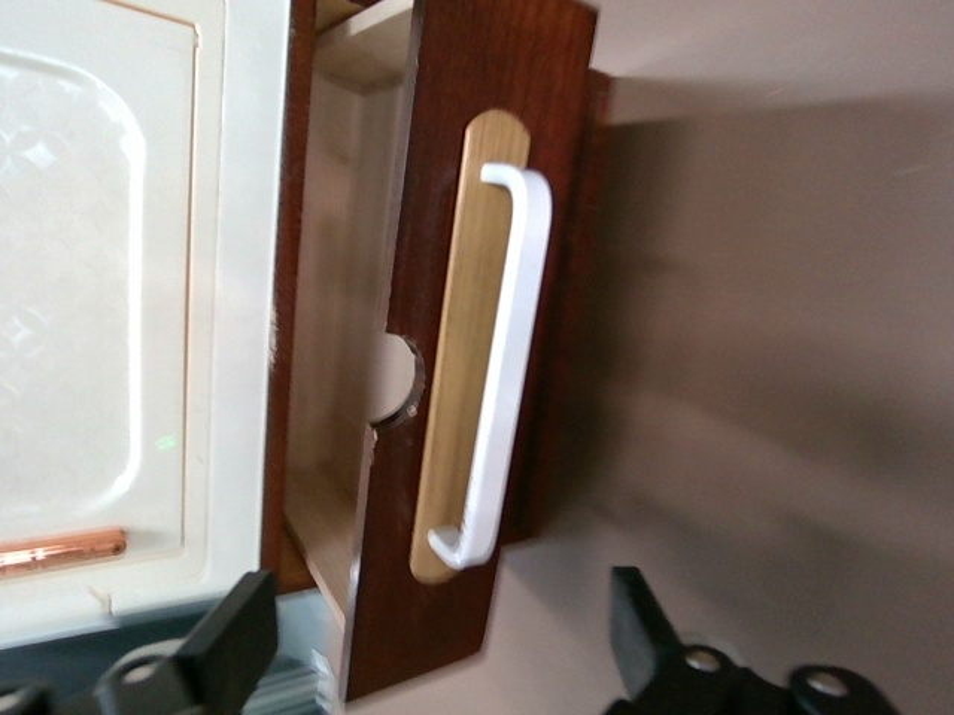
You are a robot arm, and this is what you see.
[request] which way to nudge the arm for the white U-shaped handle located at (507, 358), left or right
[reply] right
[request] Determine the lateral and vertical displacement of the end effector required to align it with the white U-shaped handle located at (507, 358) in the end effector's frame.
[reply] right by 2.3 centimetres and up by 4.3 centimetres
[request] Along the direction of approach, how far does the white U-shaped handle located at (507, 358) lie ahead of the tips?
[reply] 7.6 centimetres
